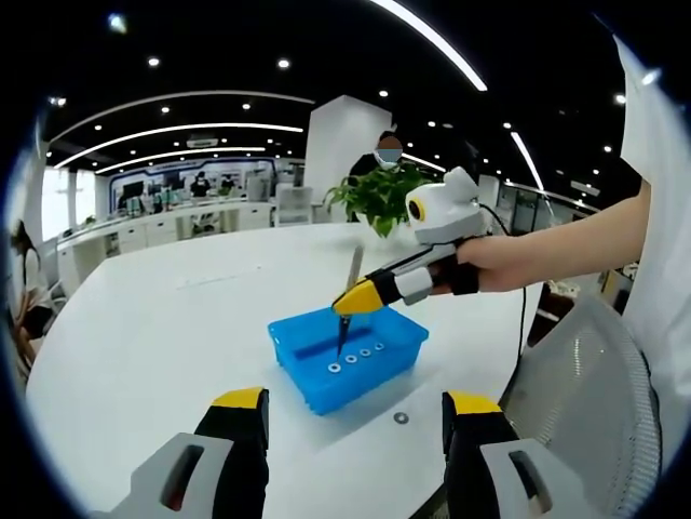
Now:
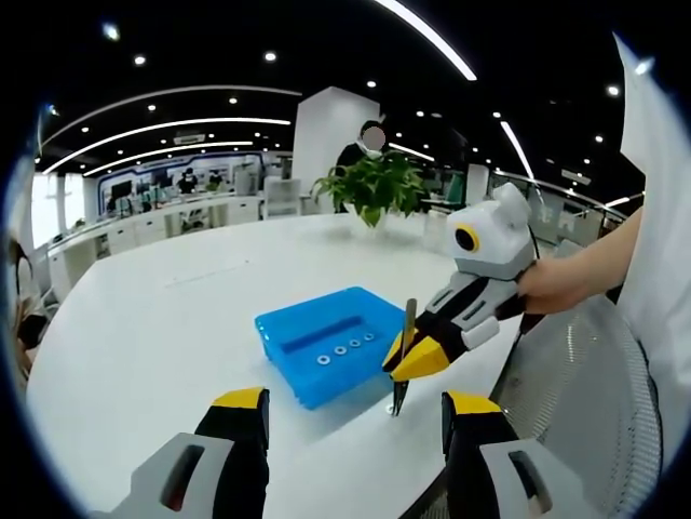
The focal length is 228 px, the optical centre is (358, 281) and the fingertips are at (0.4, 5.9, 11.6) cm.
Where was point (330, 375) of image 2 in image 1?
[341, 383]
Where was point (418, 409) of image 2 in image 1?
[425, 417]
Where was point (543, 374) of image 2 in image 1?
[549, 387]
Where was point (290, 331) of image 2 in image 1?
[303, 338]
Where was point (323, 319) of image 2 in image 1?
[334, 327]
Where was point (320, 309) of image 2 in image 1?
[331, 318]
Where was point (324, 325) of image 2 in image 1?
[335, 334]
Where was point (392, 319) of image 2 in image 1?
[402, 330]
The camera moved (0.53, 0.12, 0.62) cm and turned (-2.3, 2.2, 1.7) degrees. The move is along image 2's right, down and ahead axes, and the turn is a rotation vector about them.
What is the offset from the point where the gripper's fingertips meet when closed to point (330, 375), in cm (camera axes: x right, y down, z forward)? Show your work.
Same point in image 1: (341, 383)
Lens distortion: small
With the camera's turn undone = (341, 383) rotated by (2.3, -2.2, -1.7) degrees = (335, 373)
Shift in x = 335 − 330 = 5 px, too small to triangulate
Depth by eye ≈ 19.8 cm
Right of the camera ≈ -2.5 cm
Down from the camera ≈ 8.7 cm
From the fingertips = (right, down, depth) − fingertips = (-2.5, 8.7, 19.8) − (0.4, 5.9, 11.6) = (-2.9, 2.8, 8.2) cm
Between the fingers? no
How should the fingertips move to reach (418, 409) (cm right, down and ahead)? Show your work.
Same point in image 1: (425, 417)
Lens distortion: too large to triangulate
Depth by eye ≈ 21.2 cm
Right of the camera ≈ 6.5 cm
Down from the camera ≈ 13.7 cm
From the fingertips = (right, down, depth) − fingertips = (6.5, 13.7, 21.2) − (0.4, 5.9, 11.6) = (6.1, 7.8, 9.6) cm
Between the fingers? no
